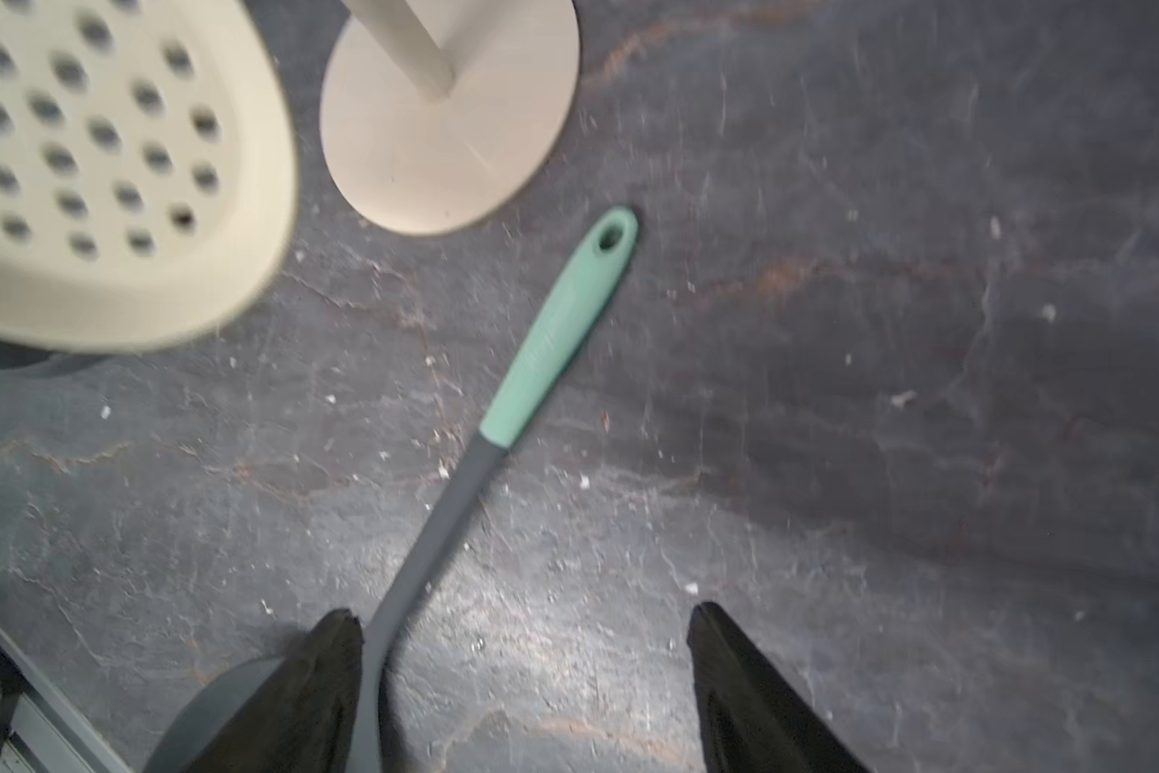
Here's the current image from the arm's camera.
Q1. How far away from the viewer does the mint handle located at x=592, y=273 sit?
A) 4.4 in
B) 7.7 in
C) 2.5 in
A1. B

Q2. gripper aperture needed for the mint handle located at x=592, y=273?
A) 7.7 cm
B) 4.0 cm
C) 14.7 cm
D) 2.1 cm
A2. D

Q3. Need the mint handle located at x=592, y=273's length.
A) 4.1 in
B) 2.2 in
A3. A

